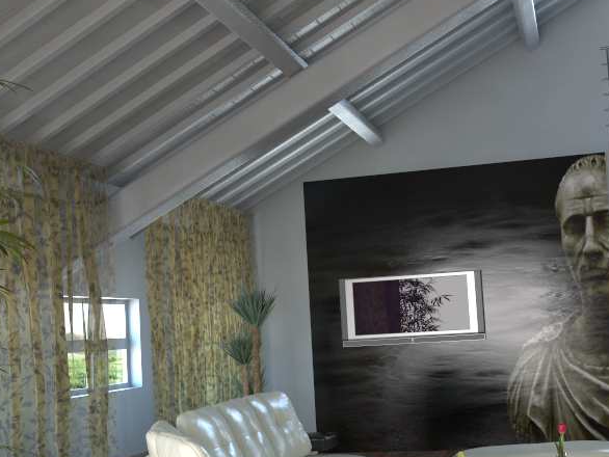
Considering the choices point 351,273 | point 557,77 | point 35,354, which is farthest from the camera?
point 35,354

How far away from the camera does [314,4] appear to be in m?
7.10

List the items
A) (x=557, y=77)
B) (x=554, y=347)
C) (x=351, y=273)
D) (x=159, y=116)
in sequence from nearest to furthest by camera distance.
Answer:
(x=159, y=116)
(x=554, y=347)
(x=351, y=273)
(x=557, y=77)

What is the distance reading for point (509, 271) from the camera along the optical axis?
27.3 ft

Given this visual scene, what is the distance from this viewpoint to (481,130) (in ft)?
33.4

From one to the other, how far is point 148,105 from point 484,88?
4426 mm

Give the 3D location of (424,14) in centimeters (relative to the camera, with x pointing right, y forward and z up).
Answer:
(93, 713, 166)

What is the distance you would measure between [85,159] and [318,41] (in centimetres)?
213

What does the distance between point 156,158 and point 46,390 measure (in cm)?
372

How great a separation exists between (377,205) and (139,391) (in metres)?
3.22

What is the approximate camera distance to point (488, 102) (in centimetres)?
1020

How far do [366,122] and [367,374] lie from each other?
2.73m

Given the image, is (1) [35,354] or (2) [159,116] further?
(1) [35,354]

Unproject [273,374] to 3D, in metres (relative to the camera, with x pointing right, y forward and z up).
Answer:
(-0.35, 10.63, -1.69)

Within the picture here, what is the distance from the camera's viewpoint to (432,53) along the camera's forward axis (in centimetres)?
939

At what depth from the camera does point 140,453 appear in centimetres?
956

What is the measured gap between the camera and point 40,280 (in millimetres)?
10830

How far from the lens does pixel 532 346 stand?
8.20m

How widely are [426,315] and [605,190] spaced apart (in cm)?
196

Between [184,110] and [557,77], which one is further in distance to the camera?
[557,77]

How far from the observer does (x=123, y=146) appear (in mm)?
7560

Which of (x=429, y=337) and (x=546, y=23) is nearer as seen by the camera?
(x=429, y=337)

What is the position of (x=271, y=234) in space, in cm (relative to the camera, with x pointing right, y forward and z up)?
(-38, 1080, -7)
